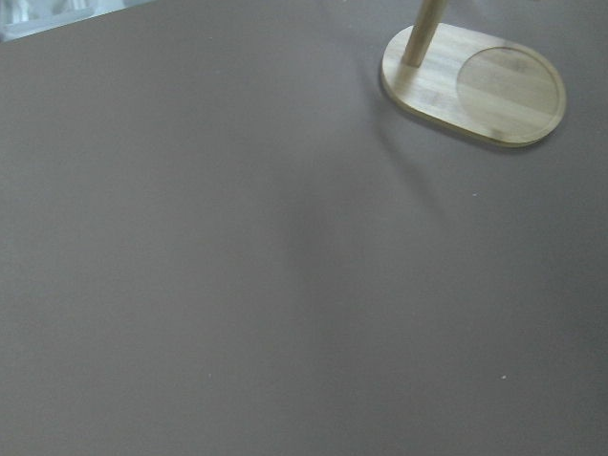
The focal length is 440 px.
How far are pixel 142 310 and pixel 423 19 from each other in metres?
0.41

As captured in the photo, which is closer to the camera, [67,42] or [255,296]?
[255,296]

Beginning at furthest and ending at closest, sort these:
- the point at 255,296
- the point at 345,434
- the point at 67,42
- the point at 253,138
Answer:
the point at 67,42
the point at 253,138
the point at 255,296
the point at 345,434

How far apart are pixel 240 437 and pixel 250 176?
26.0cm

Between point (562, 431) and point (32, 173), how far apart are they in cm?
59.6

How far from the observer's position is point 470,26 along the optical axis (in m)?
0.55

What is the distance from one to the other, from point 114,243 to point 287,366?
217mm

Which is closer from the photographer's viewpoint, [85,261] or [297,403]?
[297,403]

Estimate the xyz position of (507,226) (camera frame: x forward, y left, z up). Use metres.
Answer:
(0.475, -0.217, 0.002)

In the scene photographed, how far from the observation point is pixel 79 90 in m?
0.51

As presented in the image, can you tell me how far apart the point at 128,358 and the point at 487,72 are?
19.78 inches

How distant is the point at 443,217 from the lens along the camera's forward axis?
47.6 cm

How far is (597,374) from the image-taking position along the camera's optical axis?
430 mm

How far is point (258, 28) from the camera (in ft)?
1.79

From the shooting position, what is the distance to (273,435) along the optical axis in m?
0.41

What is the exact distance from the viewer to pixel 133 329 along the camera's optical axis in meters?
0.43

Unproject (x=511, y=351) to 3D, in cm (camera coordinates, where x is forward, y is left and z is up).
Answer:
(43.5, -20.4, -12.1)

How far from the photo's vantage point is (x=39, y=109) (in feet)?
1.66

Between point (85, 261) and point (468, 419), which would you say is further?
point (85, 261)

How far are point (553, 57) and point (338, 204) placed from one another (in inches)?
13.02

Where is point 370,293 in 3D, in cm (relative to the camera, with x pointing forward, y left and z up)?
(44.9, -6.7, -6.7)

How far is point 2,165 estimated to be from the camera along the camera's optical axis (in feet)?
1.58

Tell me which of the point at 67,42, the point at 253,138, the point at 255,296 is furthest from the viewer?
the point at 67,42
